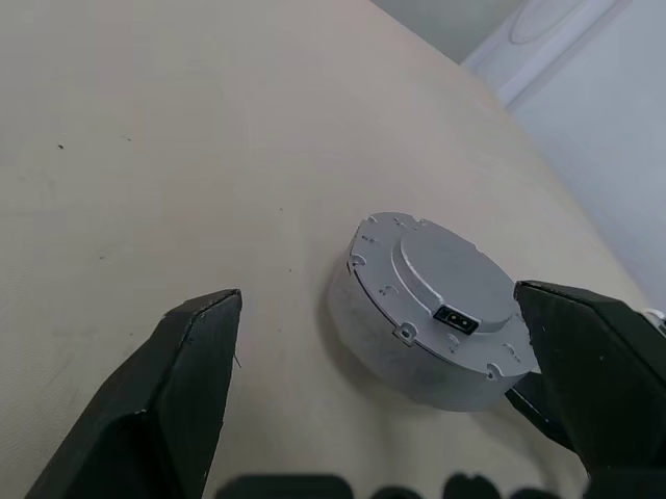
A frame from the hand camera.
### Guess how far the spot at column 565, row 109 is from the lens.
87.4 cm

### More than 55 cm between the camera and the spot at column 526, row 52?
Yes

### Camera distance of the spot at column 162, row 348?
6.8 cm

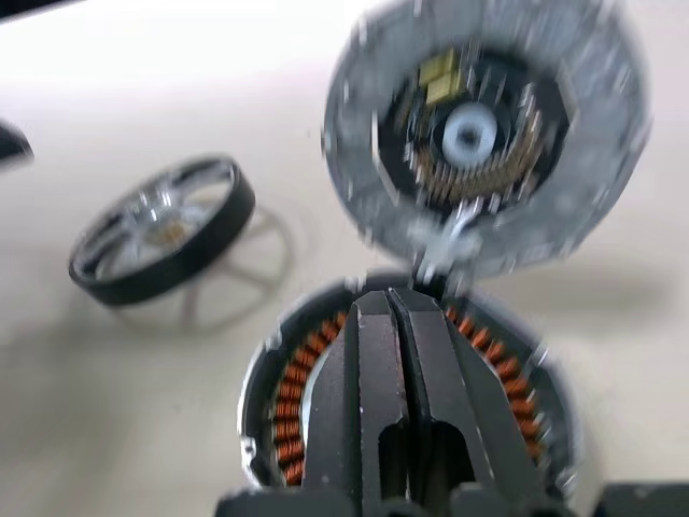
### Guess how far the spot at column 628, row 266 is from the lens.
17.9 cm

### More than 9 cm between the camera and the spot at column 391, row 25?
Yes

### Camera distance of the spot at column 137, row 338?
17.5 cm

